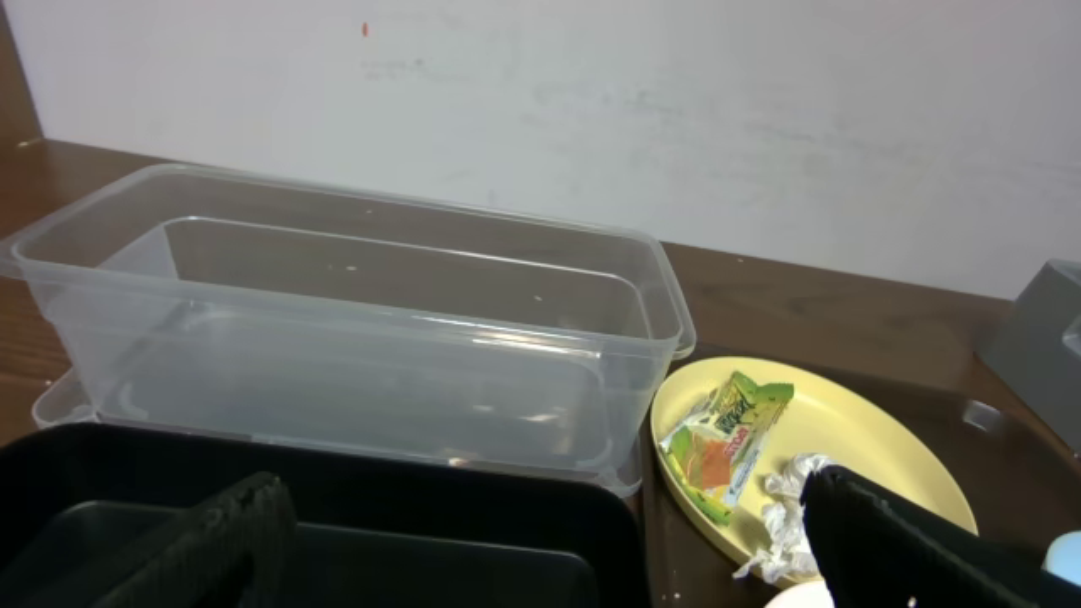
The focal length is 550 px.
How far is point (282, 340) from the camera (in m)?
0.256
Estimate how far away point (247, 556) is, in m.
0.086
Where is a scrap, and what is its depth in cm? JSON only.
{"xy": [781, 514], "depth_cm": 29.1}
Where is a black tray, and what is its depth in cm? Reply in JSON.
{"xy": [424, 532], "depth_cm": 26.3}
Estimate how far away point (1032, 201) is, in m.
0.580
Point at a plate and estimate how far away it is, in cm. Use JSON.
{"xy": [862, 441], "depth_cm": 36.1}
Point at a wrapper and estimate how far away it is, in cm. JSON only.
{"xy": [730, 438], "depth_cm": 33.8}
